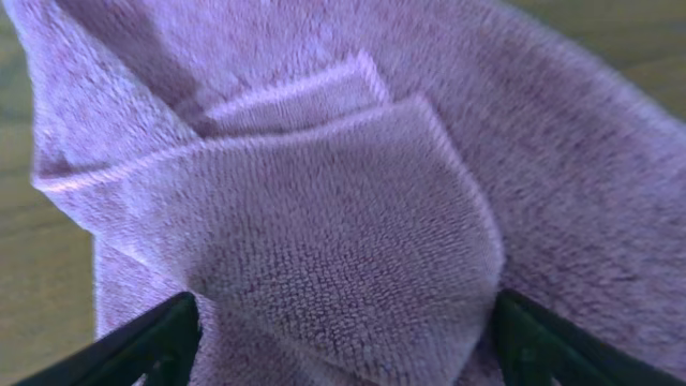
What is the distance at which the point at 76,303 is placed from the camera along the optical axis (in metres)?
0.14

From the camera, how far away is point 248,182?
0.10 m

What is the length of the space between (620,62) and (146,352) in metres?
0.18

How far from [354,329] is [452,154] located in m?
0.06

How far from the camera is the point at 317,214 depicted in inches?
3.88

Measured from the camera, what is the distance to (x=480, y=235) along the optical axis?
92 mm

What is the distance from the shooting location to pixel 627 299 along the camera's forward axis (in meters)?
0.08

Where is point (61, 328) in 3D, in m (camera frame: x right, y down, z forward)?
(-0.110, 0.054, 0.136)

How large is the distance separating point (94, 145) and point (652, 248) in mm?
161

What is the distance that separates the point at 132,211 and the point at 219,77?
0.05m

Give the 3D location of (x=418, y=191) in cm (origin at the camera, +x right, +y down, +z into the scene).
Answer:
(2.2, 0.0, 9.7)

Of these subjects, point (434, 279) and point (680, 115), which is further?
point (680, 115)

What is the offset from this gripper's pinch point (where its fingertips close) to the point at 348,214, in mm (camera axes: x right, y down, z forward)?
(3, -28, 3)

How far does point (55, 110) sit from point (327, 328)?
0.11 m

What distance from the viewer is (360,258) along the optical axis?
93mm

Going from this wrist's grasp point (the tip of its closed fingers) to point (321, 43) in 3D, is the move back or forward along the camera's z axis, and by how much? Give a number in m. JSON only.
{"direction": "forward", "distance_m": 0.022}

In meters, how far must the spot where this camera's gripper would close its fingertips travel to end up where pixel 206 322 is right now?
0.04

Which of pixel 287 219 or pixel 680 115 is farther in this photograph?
pixel 680 115

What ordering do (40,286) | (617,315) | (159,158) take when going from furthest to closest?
(40,286)
(159,158)
(617,315)

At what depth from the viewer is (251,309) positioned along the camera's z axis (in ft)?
0.30

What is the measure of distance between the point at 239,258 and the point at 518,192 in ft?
0.26

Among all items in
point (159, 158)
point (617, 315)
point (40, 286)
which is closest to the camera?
point (617, 315)

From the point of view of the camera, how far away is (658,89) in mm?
125

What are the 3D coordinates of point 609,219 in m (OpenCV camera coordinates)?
(0.071, 0.007, 0.091)

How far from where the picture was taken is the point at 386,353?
3.39 inches

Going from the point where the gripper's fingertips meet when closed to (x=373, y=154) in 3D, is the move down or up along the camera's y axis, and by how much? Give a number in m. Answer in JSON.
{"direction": "up", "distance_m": 0.046}

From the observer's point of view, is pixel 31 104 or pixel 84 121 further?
pixel 31 104
